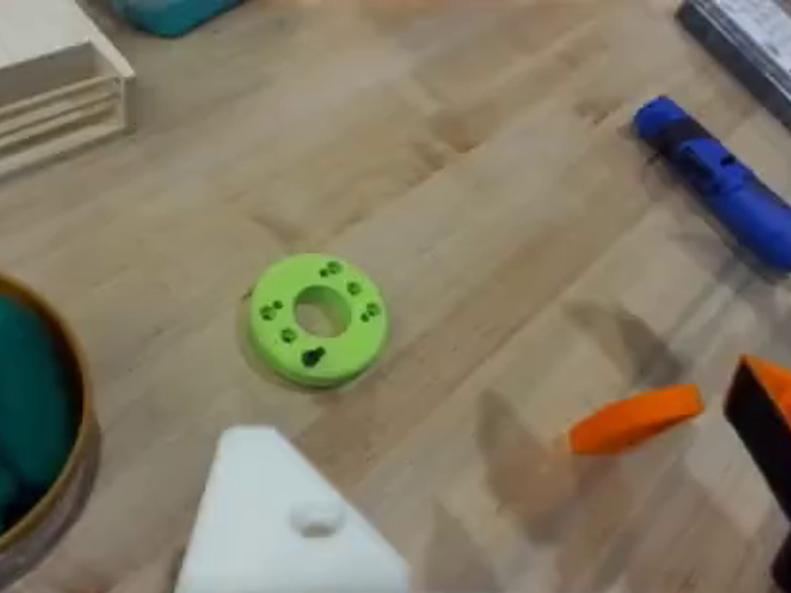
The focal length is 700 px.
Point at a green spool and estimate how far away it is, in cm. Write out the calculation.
Position in the image: (317, 361)
Opposite edges: (250, 320), (386, 320)
Span in pixels = 386 - 250 = 136 px
Physical span ≈ 8.6 cm
Distance = focal length · physical span / span in pixels = 700 · 8.6 / 136 = 44.3 cm
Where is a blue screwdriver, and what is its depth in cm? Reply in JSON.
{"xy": [747, 208], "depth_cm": 60.8}
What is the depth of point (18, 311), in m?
0.292
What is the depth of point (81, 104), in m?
0.450
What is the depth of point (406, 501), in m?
0.427
